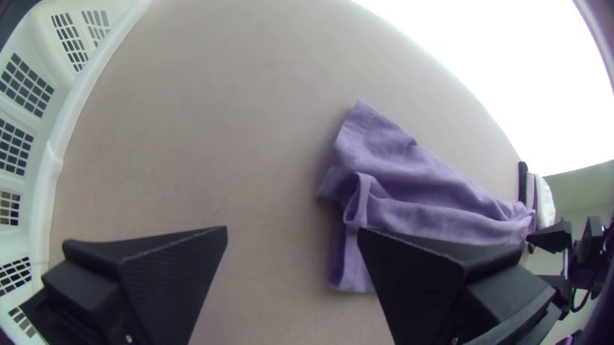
Question: Estimate the distance from the camera to the t-shirt at (x=396, y=156). Use m.
Answer: approximately 0.189 m

Question: Estimate the distance from the camera to the spot at (x=422, y=199). Use m.
Answer: approximately 0.188 m

Question: Estimate the distance from the camera to the spot at (x=332, y=24). Use m.
Answer: approximately 0.221 m

